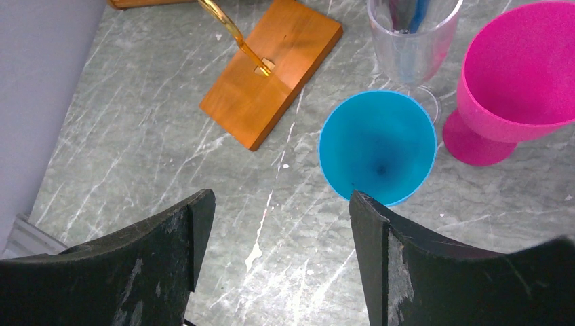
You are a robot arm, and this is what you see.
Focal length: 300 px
Operator: quick check: the pink cup @ (516, 88) left or right of the tool tip
Answer in JSON.
Robot: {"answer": "right"}
Operator: left or right for the blue cup @ (378, 138)
Answer in JSON.
Robot: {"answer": "right"}
Operator: How far must you still advance to be level with the pink cup @ (516, 88) in millimetres? Answer in JSON.
Robot: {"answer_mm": 126}
